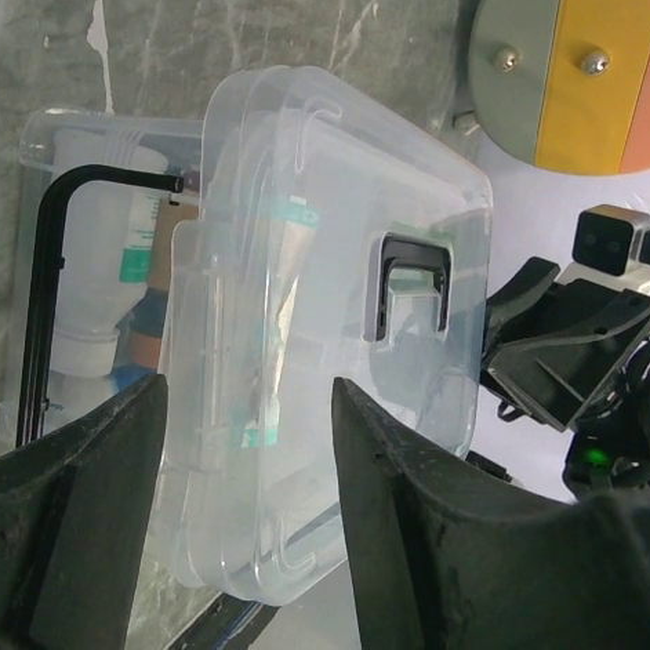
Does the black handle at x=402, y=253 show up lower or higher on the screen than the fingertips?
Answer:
higher
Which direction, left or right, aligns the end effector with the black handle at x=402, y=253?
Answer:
right
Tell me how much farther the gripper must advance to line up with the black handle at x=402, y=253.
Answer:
0.10 metres
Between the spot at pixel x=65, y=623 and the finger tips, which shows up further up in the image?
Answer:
the finger tips
